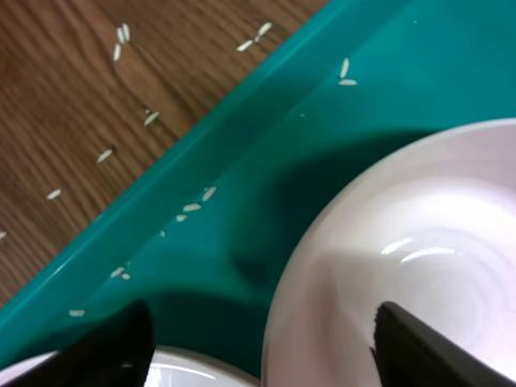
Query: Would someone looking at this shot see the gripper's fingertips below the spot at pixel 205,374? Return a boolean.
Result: False.
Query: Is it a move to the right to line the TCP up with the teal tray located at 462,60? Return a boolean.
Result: true
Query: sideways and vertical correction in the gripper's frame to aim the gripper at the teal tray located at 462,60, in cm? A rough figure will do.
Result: Move 7 cm to the right and 6 cm up.
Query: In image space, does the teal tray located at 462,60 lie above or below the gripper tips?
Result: In the frame, the teal tray located at 462,60 is above the gripper tips.
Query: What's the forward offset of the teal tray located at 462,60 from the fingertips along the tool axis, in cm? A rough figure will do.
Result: 6 cm ahead.
